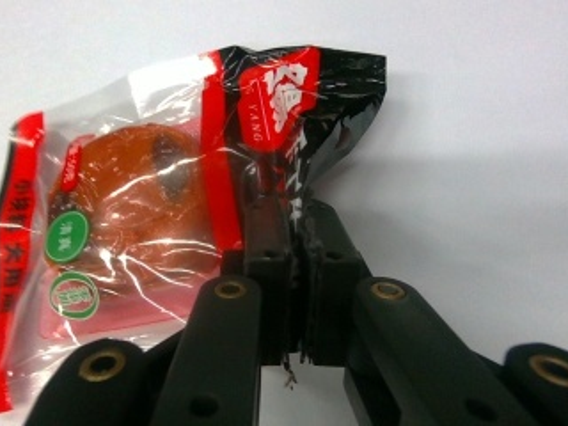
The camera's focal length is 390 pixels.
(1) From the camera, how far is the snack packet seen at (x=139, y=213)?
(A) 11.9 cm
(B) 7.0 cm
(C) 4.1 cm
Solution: A
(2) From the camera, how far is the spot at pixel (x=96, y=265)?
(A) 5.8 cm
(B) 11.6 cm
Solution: B
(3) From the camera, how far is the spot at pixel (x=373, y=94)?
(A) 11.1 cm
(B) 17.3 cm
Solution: A
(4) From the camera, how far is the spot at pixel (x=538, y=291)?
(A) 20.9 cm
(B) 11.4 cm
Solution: B
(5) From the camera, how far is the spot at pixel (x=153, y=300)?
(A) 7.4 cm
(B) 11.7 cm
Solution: B
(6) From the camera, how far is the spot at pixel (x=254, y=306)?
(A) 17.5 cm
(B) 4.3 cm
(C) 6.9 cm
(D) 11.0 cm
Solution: C
